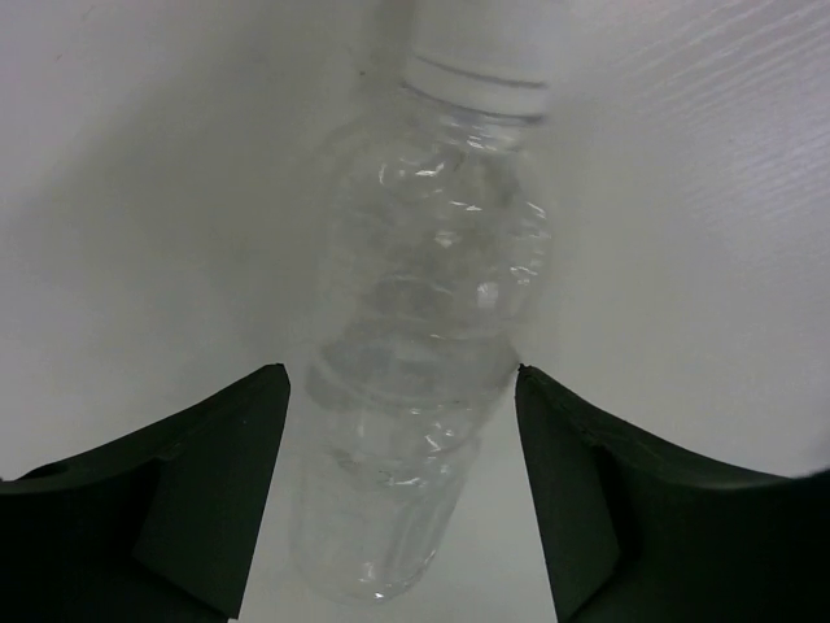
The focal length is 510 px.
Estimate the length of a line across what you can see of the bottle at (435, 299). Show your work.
True size ≈ 7.6 cm
Endpoints: (321, 293), (531, 305)
Apparent size = √((531 − 321)² + (305 − 293)²) = 210 px
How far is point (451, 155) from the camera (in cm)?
15.2
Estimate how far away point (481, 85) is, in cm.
13.9
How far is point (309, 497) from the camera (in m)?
0.260
